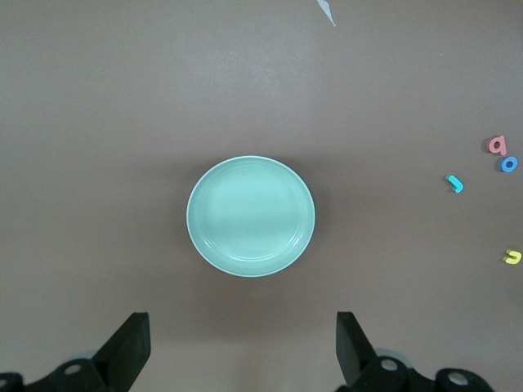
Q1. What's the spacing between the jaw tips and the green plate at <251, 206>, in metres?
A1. It's 0.342 metres.

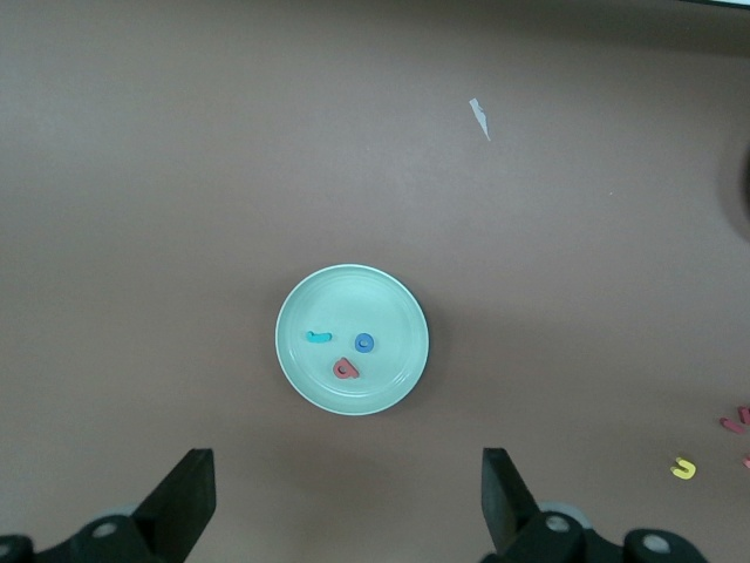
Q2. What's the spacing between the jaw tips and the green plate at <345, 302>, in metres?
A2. It's 0.432 metres.

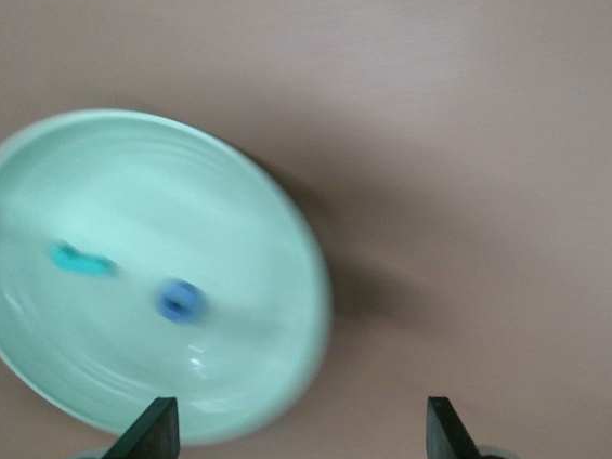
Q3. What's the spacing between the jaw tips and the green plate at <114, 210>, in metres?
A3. It's 0.152 metres.

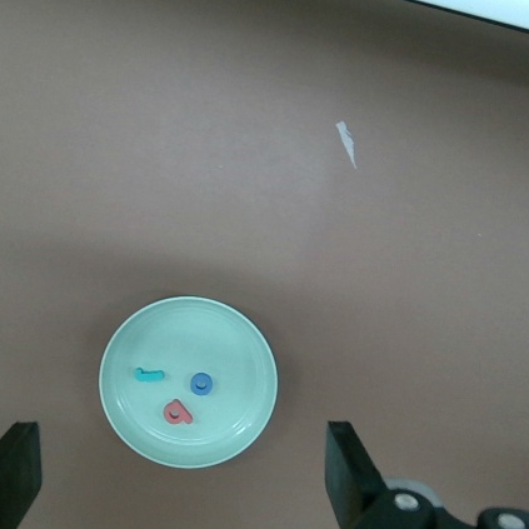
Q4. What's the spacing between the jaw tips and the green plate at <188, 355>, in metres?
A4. It's 0.395 metres.

